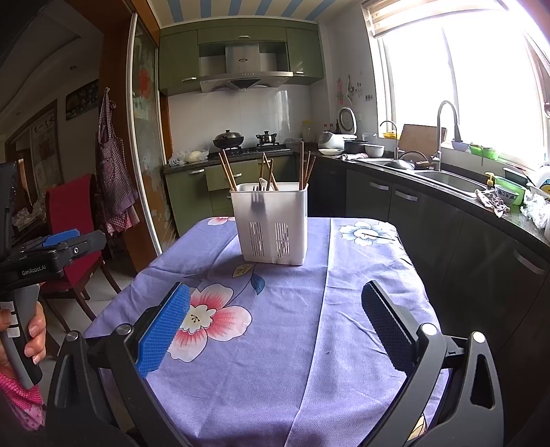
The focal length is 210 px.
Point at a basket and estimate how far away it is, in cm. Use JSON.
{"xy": [270, 219], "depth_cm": 39.5}
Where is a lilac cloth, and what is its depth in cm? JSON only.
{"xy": [308, 374], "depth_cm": 21.3}
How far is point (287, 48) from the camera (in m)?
1.667
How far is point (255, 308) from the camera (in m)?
0.332
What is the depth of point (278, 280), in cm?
39.2
